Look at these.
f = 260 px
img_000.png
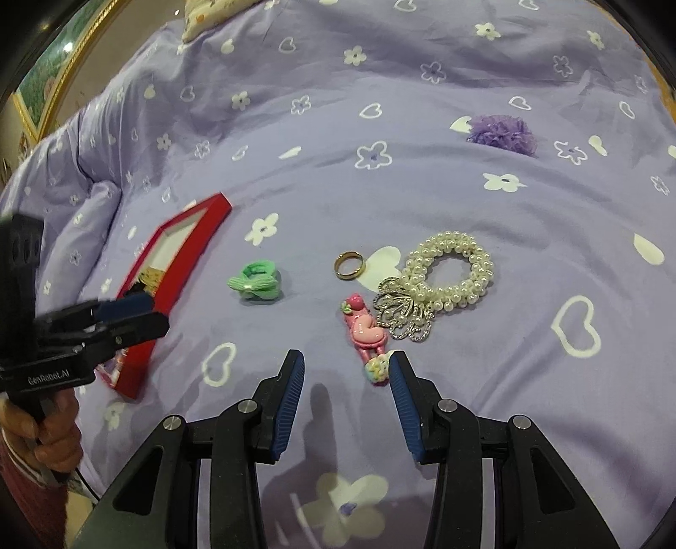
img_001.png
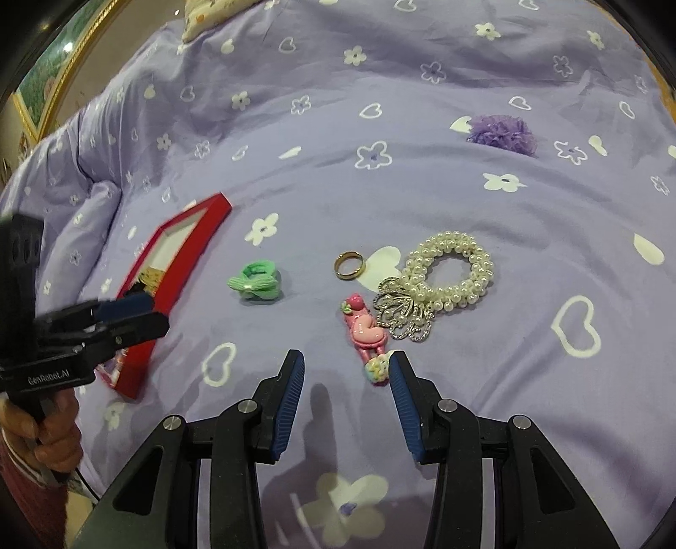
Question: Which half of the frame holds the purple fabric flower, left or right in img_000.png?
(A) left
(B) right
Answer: B

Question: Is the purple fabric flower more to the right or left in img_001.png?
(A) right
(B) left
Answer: A

